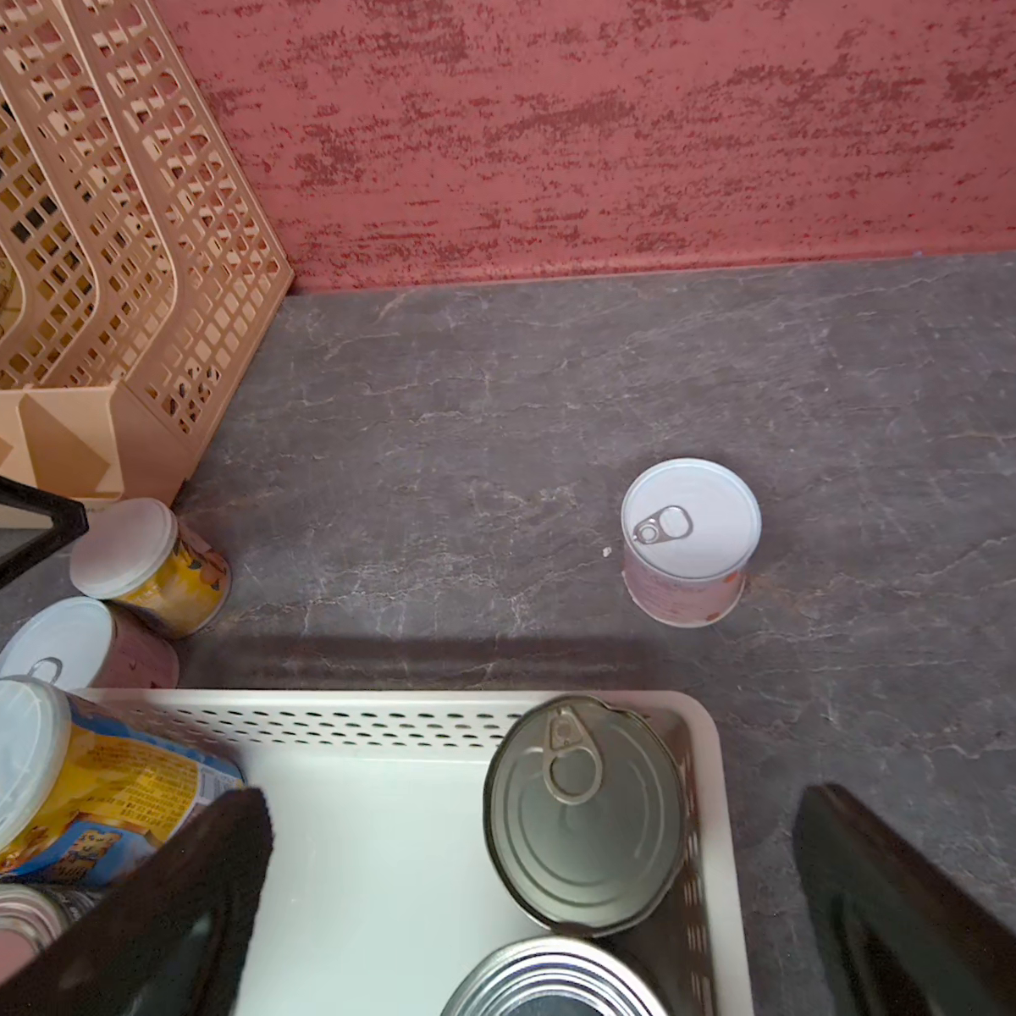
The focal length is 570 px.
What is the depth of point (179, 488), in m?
0.478
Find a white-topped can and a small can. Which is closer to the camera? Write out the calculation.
White-topped can: at (693, 520), depth ≈ 32.0 cm
Small can: at (140, 562), depth ≈ 35.4 cm
Comparison: 32.0 < 35.4
Closer: white-topped can
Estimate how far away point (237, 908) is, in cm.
8.9
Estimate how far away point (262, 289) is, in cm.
58.7
